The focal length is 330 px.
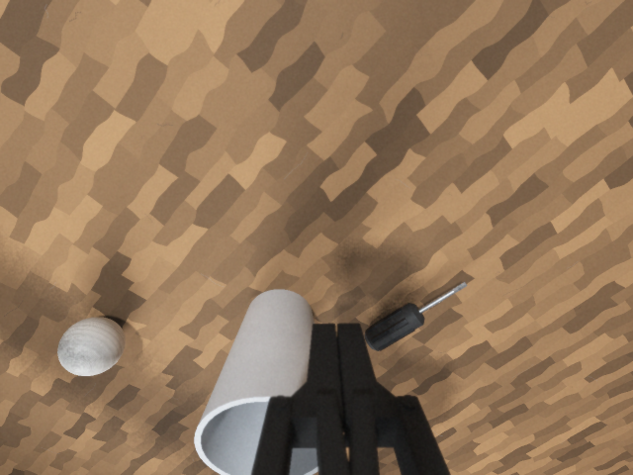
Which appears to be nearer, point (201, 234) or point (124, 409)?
point (201, 234)

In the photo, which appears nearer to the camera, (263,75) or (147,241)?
(263,75)

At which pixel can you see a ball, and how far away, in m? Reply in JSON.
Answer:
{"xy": [91, 346], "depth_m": 0.219}

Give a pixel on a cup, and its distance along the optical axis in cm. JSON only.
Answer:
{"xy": [257, 377], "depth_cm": 16.1}

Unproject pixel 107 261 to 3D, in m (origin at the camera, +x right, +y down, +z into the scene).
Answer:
(-0.144, 0.017, 0.228)

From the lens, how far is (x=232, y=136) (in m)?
0.193

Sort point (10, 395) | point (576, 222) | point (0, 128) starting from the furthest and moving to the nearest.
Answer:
1. point (10, 395)
2. point (576, 222)
3. point (0, 128)

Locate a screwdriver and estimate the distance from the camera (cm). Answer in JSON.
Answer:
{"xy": [402, 323], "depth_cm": 23.7}

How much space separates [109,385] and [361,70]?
0.312m

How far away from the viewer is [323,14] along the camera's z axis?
168mm

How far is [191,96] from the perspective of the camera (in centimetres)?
18.3

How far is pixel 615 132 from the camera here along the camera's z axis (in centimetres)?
19.9

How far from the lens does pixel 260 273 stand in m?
0.236

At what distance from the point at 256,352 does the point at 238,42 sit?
164 millimetres

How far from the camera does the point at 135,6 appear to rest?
0.539 ft

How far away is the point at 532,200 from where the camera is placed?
0.217 m

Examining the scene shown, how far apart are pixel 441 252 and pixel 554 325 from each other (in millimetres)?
123

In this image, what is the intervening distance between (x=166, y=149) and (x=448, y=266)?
20.2 centimetres

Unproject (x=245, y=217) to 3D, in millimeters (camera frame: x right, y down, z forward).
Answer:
(-46, -13, 216)

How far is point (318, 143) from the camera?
19.7 centimetres
